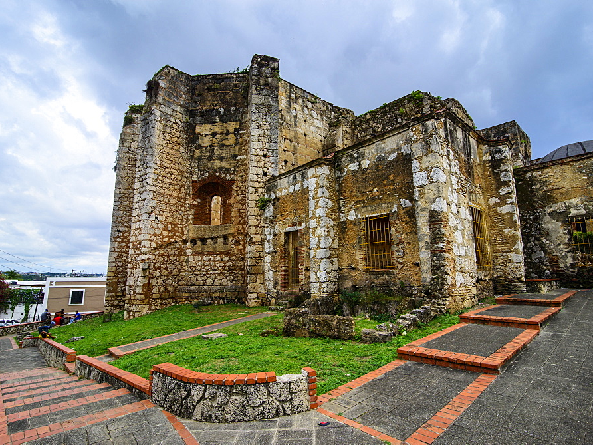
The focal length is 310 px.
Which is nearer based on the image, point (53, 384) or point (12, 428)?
point (12, 428)

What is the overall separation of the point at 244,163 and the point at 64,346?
957 centimetres

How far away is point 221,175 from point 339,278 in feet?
26.3

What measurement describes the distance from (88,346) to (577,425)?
416 inches

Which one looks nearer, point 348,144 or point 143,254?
point 143,254

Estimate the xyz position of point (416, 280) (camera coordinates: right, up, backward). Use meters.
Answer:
(3.21, -1.55, -8.24)

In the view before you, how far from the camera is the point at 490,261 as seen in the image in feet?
33.4

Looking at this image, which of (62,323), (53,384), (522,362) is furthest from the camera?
(62,323)

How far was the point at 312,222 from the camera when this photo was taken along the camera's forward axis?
418 inches

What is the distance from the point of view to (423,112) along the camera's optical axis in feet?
41.8

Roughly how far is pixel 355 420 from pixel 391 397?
68 centimetres

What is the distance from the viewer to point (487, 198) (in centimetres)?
1067

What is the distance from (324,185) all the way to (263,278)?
189 inches

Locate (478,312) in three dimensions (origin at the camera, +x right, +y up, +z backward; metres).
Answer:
(4.23, -2.09, -7.13)

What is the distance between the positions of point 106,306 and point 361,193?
1384 cm

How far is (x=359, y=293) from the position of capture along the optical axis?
930cm

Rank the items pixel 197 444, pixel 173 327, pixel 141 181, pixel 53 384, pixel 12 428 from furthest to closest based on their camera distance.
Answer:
1. pixel 141 181
2. pixel 173 327
3. pixel 53 384
4. pixel 12 428
5. pixel 197 444

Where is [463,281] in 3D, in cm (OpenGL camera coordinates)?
(445, -157, -818)

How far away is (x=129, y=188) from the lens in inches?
656

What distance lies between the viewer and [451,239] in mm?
8083

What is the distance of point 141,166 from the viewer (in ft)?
47.2

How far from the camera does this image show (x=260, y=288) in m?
12.9
